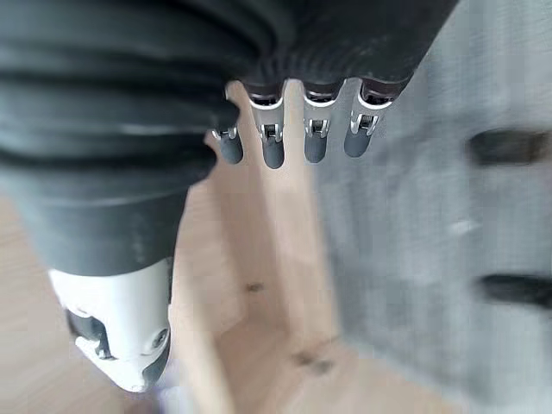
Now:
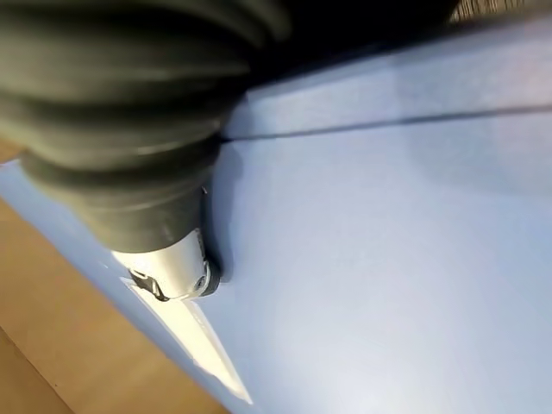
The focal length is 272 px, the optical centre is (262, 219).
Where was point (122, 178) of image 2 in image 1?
moved
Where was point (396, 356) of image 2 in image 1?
out of view
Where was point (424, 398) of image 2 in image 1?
out of view
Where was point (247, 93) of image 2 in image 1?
moved
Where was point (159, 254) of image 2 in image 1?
moved
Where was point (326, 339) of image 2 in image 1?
out of view
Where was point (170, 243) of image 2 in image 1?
moved
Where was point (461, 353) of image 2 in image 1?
out of view
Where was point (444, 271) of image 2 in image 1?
out of view
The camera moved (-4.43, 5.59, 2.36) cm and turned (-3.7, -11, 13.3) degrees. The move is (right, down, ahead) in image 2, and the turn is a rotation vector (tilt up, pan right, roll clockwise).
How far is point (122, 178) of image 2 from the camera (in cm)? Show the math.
In image 1: it moved, so can't triangulate
Depth ≈ 9.8 cm
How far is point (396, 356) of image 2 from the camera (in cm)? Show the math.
In image 1: out of view, so can't triangulate
Depth ≈ 12.9 cm
